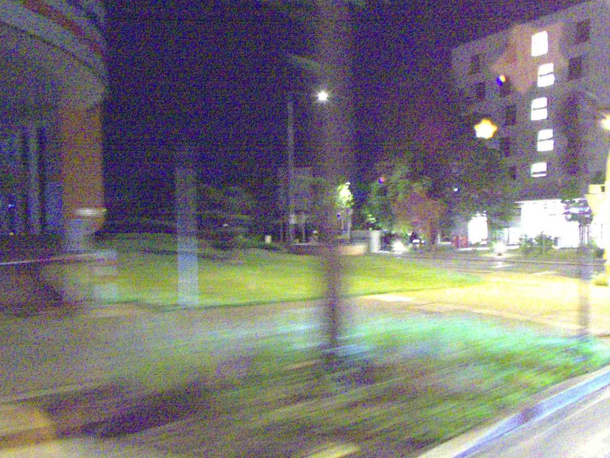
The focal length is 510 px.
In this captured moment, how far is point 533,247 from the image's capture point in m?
36.4

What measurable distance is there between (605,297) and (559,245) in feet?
102

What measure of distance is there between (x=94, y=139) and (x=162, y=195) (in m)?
37.5

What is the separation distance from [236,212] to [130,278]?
19.3ft

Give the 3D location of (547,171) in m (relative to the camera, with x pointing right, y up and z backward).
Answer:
(21.84, 4.96, -46.66)

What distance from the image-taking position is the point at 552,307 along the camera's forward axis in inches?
441

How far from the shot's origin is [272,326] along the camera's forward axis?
759 centimetres

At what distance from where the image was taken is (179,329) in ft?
23.3

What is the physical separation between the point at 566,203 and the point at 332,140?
46632mm

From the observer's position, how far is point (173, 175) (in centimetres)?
7063

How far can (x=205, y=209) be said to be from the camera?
68.5ft

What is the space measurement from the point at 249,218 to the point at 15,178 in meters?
43.1

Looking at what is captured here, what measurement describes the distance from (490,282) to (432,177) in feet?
73.3

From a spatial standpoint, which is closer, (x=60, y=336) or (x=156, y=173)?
(x=60, y=336)

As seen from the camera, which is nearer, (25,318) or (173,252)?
(25,318)

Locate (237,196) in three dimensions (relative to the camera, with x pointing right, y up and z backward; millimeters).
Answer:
(-2180, 1007, -16316)

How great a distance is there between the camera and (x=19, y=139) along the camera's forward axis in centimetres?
5029

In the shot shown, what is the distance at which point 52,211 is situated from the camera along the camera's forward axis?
40717 mm

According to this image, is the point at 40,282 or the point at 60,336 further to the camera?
the point at 40,282

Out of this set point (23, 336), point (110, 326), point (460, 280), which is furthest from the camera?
point (460, 280)

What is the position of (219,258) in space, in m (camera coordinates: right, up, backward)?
(-2.73, -0.92, -15.92)

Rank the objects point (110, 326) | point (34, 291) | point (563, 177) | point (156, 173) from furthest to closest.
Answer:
point (156, 173)
point (563, 177)
point (34, 291)
point (110, 326)

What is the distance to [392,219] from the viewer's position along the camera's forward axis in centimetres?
4196
